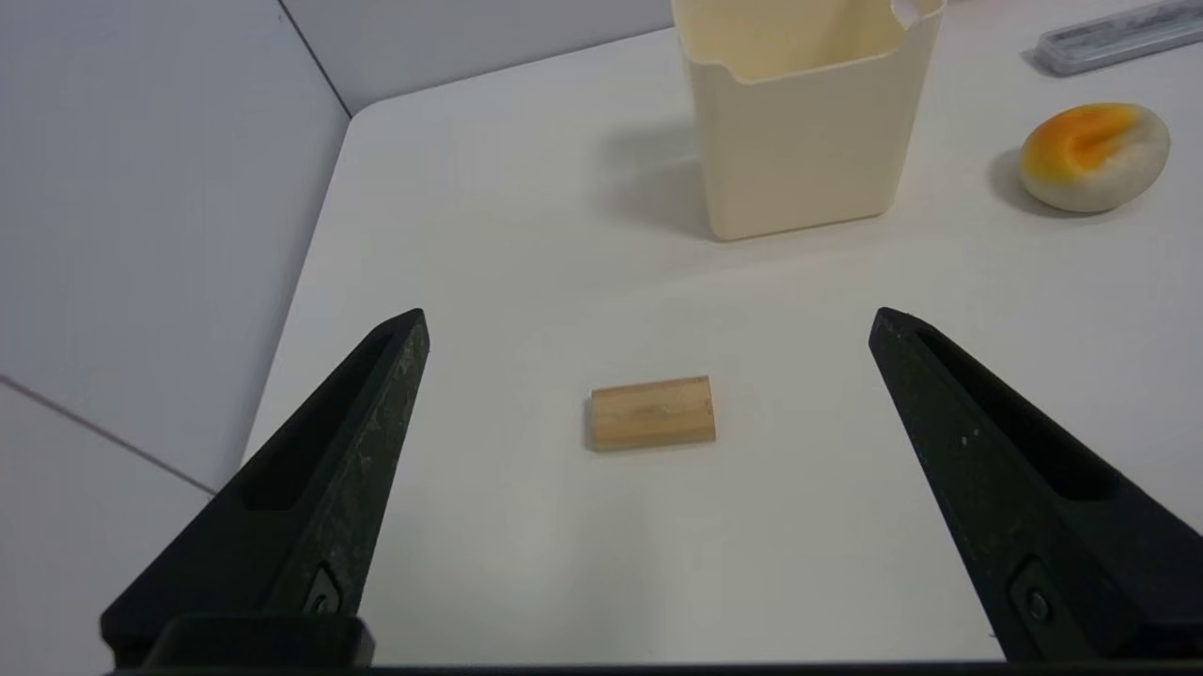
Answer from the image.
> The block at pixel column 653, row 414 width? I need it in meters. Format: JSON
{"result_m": 0.032}
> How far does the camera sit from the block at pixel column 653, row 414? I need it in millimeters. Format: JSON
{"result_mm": 306}
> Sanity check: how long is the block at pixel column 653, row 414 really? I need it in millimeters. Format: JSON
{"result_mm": 62}
